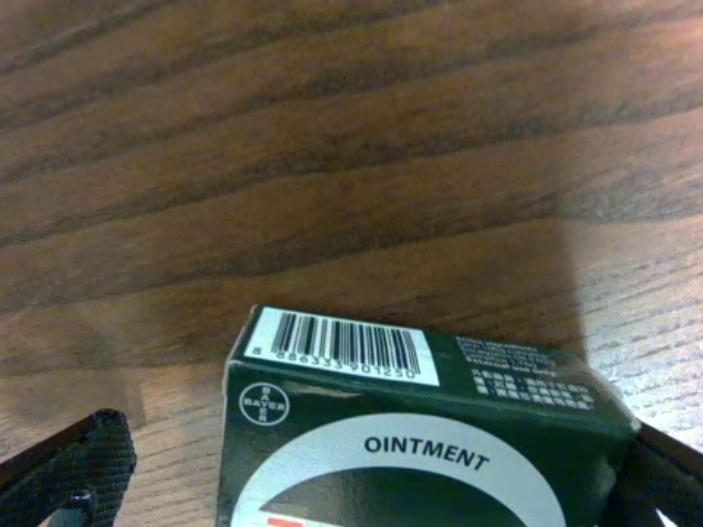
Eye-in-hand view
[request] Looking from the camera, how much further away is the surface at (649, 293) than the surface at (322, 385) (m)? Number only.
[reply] 0.021
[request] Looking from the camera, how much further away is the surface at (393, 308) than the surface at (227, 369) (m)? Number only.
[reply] 0.022
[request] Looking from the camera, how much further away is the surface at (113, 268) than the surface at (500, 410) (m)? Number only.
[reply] 0.021
